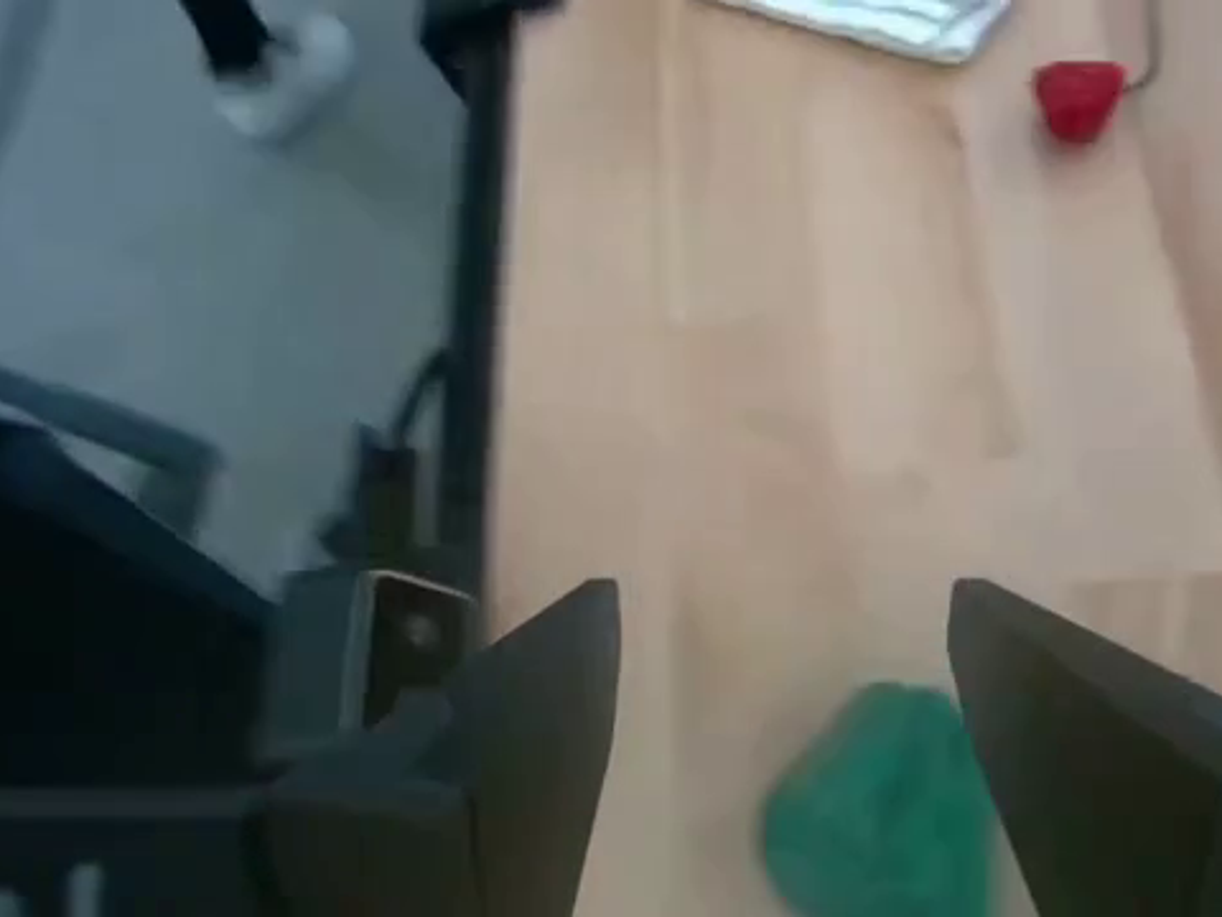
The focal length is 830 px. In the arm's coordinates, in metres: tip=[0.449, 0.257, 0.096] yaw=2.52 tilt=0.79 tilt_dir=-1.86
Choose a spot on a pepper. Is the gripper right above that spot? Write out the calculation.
Pepper: pixel (879, 803)
Where the gripper would land: (880, 676)
Error right in the image ≈ 0.001 m
Error up in the image ≈ -0.027 m
Image right, in the arm's axes = (cos(yaw), sin(yaw)) = (cos(2.52), sin(2.52)) = (-0.813, 0.582)
Image up, in the arm's axes = (-sin(yaw), cos(yaw)) = (-0.582, -0.813)
Move = error right · image right + error up · image up = 0.001 · (-0.813, 0.582) + (-0.027) · (-0.582, -0.813) = (0.015, 0.023) m
Target = tip + move = (0.449, 0.257) + (0.015, 0.023) = (0.464, 0.280) m
Distance to move = √(0.015² + 0.023²) = 0.027 m
Lined up (within 0.02 m)? 0.027 ≥ 0.02, so no
